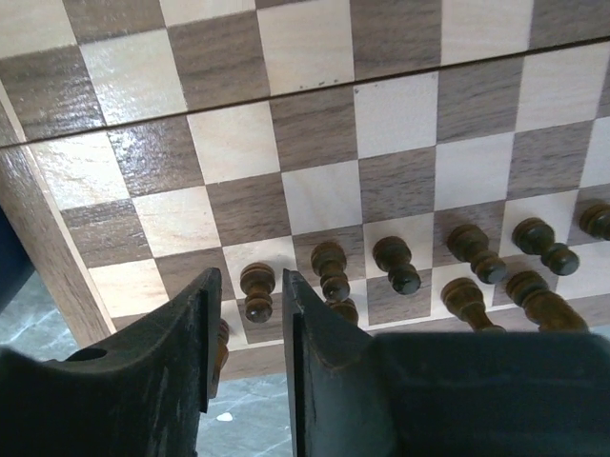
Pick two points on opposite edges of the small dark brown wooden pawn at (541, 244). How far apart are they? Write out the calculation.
Physical size ~ 2.8 cm
Edge pixels: (520, 223), (571, 274)
Size in the image = sqrt((571 - 520)**2 + (274 - 223)**2) = 72 px
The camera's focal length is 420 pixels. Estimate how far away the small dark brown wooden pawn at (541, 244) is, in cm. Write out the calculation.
Depth = focal length * physical size / size in the image = 420 * 2.8 / 72 = 16.3 cm
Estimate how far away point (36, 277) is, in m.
0.216
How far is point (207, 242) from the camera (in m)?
0.179
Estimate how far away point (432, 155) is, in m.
0.163
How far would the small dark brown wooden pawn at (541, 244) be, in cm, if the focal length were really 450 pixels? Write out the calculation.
Depth = focal length * physical size / size in the image = 450 * 2.8 / 72 = 17.5 cm
